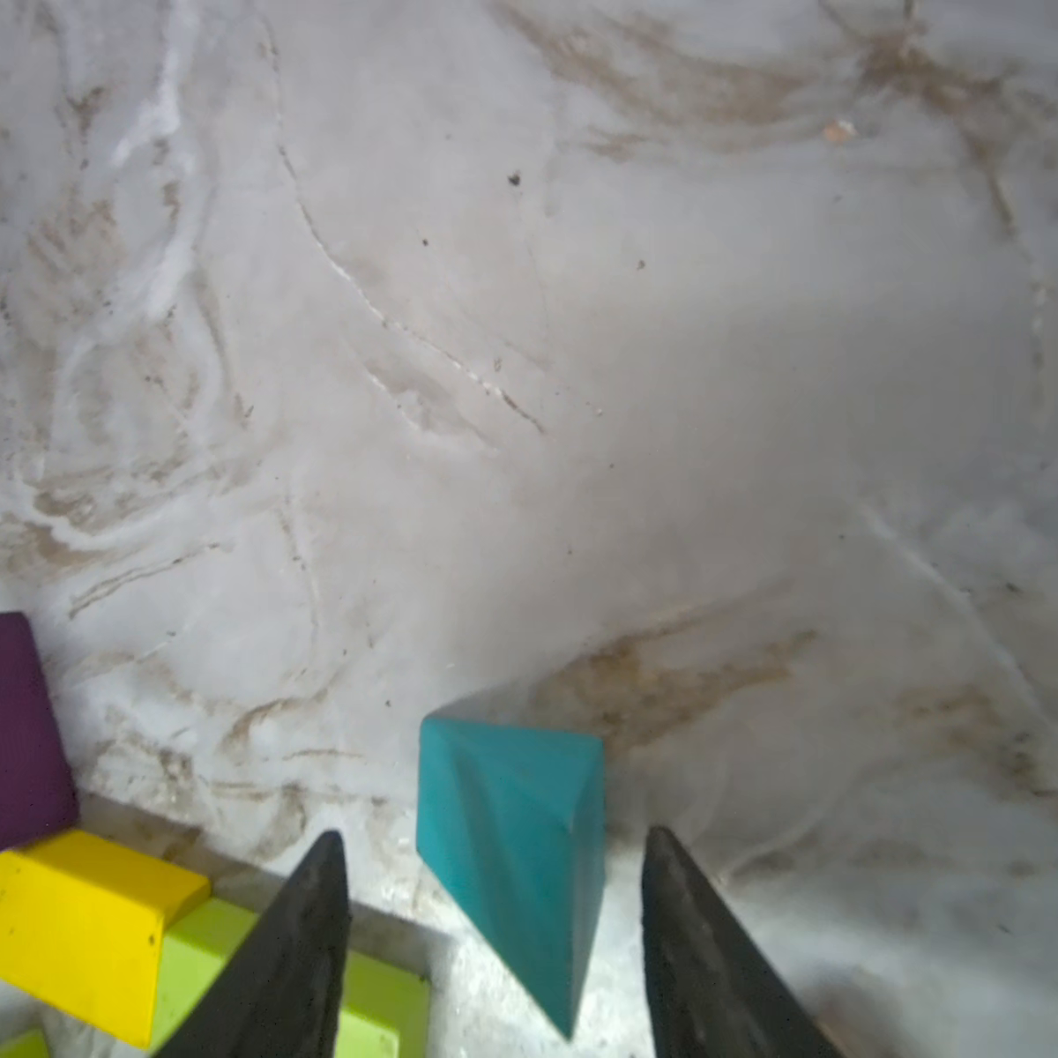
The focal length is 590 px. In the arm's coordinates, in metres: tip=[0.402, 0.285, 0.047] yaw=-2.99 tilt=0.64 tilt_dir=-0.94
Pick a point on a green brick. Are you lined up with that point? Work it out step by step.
Green brick: at (387, 997)
Where the gripper would land if lowered straight down: (545, 802)
Offset right in the picture ≈ -0.031 m
Offset up in the picture ≈ -0.037 m
Picture right, in the arm's axes = (cos(yaw), sin(yaw)) = (cos(-2.99), sin(-2.99)) = (-0.989, -0.151)
Picture up, in the arm's axes = (-sin(yaw), cos(yaw)) = (0.151, -0.989)
Move = offset right × picture right + offset up × picture up = -0.031 × (-0.989, -0.151) + (-0.037) × (0.151, -0.989) = (0.025, 0.041) m
Target = tip + move = (0.402, 0.285) + (0.025, 0.041) = (0.427, 0.326) m
Length of the move = √(0.025² + 0.041²) = 0.048 m
Lined up (within 0.02 m)? 0.048 ≥ 0.02, so no
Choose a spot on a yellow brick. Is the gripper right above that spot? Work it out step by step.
Yellow brick: at (81, 901)
Where the gripper would land if lowered straight down: (545, 802)
Offset right in the picture ≈ -0.108 m
Offset up in the picture ≈ -0.028 m
Picture right, in the arm's axes = (cos(yaw), sin(yaw)) = (cos(-2.99), sin(-2.99)) = (-0.989, -0.151)
Picture up, in the arm's axes = (-sin(yaw), cos(yaw)) = (0.151, -0.989)
Move = offset right × picture right + offset up × picture up = -0.108 × (-0.989, -0.151) + (-0.028) × (0.151, -0.989) = (0.103, 0.044) m
Target = tip + move = (0.402, 0.285) + (0.103, 0.044) = (0.505, 0.329) m
Length of the move = √(0.103² + 0.044²) = 0.112 m
Lined up (within 0.02 m)? 0.112 ≥ 0.02, so no
